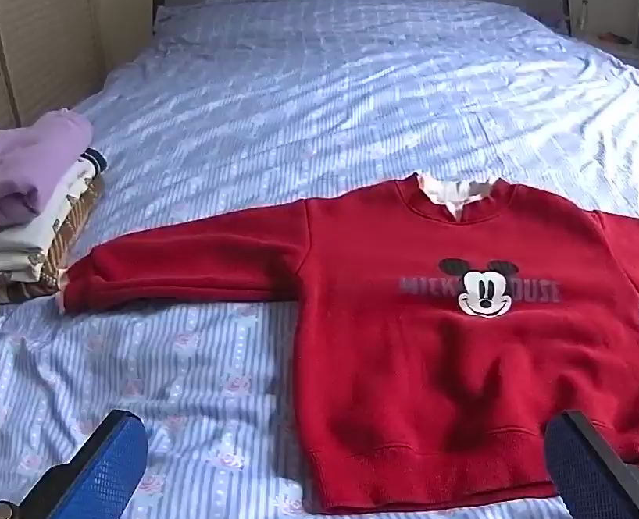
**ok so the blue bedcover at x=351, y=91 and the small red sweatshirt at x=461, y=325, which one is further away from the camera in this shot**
Seen from the camera, of the blue bedcover at x=351, y=91 and the small red sweatshirt at x=461, y=325 the further one is the blue bedcover.

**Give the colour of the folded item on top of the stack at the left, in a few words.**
Light purple

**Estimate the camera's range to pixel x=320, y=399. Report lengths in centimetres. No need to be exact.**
Pixel x=320, y=399 has a depth from the camera of 37 centimetres.

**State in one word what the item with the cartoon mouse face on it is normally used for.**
Wearing

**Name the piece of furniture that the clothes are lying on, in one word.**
Bed

